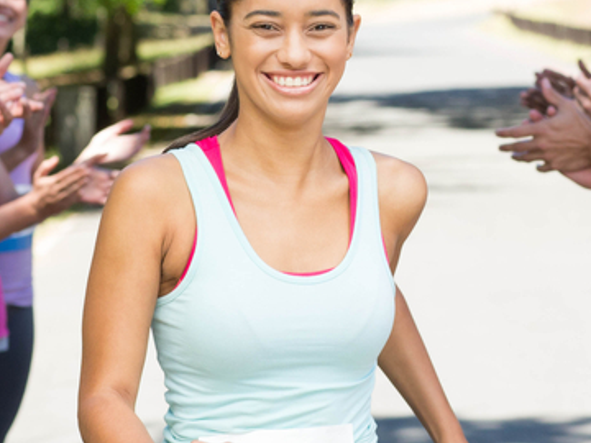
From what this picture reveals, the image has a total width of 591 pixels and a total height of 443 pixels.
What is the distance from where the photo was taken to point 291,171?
3.08 m

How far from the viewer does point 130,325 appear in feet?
9.47

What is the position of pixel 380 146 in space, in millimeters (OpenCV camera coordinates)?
(1126, -994, 22172)

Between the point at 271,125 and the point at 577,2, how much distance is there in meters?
67.9

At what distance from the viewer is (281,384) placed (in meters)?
2.90

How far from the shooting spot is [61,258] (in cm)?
1401

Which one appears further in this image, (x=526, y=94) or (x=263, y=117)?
(x=526, y=94)

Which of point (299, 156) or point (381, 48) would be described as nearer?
point (299, 156)

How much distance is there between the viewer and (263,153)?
308 centimetres

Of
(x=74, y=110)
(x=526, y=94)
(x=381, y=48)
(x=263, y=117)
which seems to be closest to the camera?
(x=263, y=117)

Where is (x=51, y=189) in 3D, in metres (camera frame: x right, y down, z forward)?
(-0.70, -0.09, 4.82)

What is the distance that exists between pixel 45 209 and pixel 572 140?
1583 millimetres

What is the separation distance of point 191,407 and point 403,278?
32.9ft

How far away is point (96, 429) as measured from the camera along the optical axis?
285 centimetres

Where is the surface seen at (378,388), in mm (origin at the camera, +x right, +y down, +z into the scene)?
(460, 923, 9245)

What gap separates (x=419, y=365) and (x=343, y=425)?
14.9 inches

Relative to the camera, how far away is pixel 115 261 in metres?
2.88

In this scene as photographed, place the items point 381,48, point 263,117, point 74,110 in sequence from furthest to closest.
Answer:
1. point 381,48
2. point 74,110
3. point 263,117

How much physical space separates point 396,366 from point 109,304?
2.17 ft

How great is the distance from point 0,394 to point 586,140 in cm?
228

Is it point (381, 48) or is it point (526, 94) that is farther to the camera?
point (381, 48)

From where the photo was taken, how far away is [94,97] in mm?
20847

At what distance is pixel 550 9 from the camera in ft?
231
